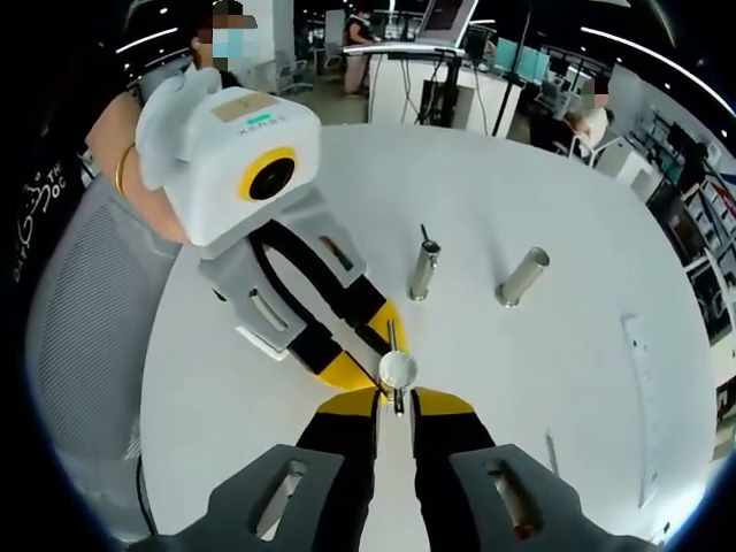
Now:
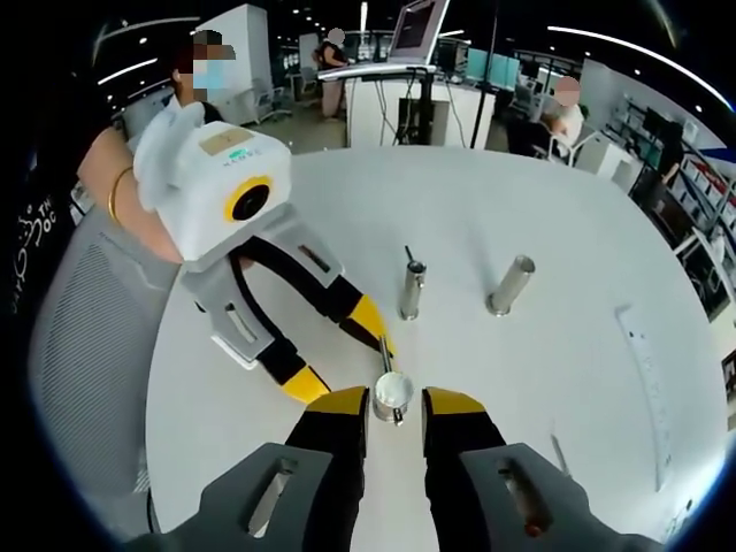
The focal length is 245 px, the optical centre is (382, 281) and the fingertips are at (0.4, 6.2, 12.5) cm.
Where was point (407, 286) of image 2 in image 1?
[419, 266]
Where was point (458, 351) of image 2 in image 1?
[464, 338]
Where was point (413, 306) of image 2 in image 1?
[423, 286]
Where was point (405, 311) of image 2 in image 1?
[414, 291]
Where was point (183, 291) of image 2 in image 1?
[198, 277]
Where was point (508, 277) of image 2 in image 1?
[521, 268]
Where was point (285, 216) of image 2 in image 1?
[310, 199]
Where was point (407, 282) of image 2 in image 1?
[420, 261]
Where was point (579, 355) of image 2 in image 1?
[581, 358]
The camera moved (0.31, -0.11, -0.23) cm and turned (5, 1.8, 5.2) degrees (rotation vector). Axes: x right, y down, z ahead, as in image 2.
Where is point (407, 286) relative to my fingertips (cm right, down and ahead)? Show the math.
In image 1: (419, 266)
Lens distortion: small
With the camera's turn undone = (419, 266) rotated by (-5, -1.8, -5.2) degrees = (411, 284)
Parallax in x = 411 - 407 = 4 px, too small to triangulate
Depth: about 17.9 cm
Right of the camera = (x - centre x) * depth / focal length = (407 - 382) * 17.9 / 245 = 1.8 cm
Down from the camera = (y - centre y) * depth / focal length = (286 - 281) * 17.9 / 245 = 0.4 cm
Offset = (right, down, depth) - fingertips = (1.8, 0.4, 17.9) - (0.4, 6.2, 12.5) = (1.4, -5.8, 5.4) cm
Between the fingers? no
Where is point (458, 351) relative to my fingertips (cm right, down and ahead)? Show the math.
In image 1: (464, 338)
Lens distortion: small
With the camera's turn undone = (464, 338) rotated by (-5, -1.8, -5.2) degrees = (463, 353)
Parallax in x = 463 - 458 = 5 px, too small to triangulate
Depth: about 19.3 cm
Right of the camera: about 6.4 cm
Down from the camera: about 5.8 cm
Offset = (right, down, depth) - fingertips = (6.4, 5.8, 19.3) - (0.4, 6.2, 12.5) = (6.0, -0.4, 6.8) cm
Between the fingers? no
